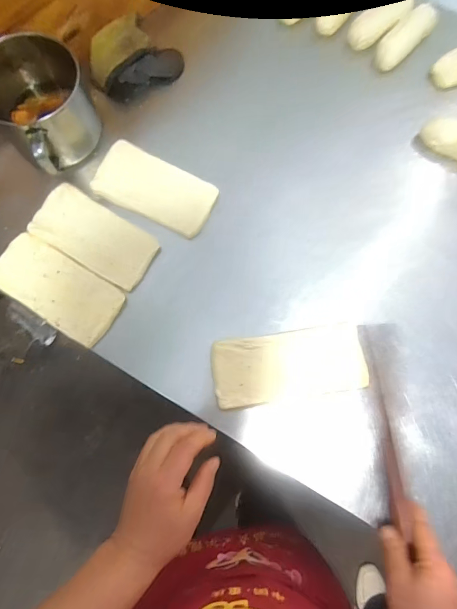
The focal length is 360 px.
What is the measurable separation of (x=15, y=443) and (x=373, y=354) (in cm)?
124.9

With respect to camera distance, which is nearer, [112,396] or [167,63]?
[167,63]

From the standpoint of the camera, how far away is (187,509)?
14.11 inches

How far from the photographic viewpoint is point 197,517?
0.363m

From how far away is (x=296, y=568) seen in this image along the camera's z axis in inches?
20.97

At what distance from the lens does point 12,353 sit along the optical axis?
4.165ft

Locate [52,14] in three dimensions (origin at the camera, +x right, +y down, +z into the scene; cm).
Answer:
(-24.7, -40.7, 50.9)

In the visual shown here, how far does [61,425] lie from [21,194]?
0.910 meters

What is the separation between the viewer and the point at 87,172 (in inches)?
22.82

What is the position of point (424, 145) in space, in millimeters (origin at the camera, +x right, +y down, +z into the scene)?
(310, -250, 573)

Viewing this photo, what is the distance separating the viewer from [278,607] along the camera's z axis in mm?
352

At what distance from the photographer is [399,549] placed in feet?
1.339

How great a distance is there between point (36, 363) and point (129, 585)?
112.5 cm

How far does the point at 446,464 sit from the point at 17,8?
0.808 meters

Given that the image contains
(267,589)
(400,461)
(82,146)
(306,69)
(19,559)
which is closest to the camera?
(267,589)

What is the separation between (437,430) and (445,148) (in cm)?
41.5

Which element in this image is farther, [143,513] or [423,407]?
[423,407]

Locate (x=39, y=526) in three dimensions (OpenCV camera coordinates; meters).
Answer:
(-0.621, 0.729, 1.195)

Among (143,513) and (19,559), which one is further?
(19,559)

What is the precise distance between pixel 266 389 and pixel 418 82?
1.826ft

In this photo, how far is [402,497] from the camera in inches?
17.17

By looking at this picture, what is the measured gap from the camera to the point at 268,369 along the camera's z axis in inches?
19.31

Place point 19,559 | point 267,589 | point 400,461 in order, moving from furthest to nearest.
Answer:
point 19,559 > point 400,461 > point 267,589
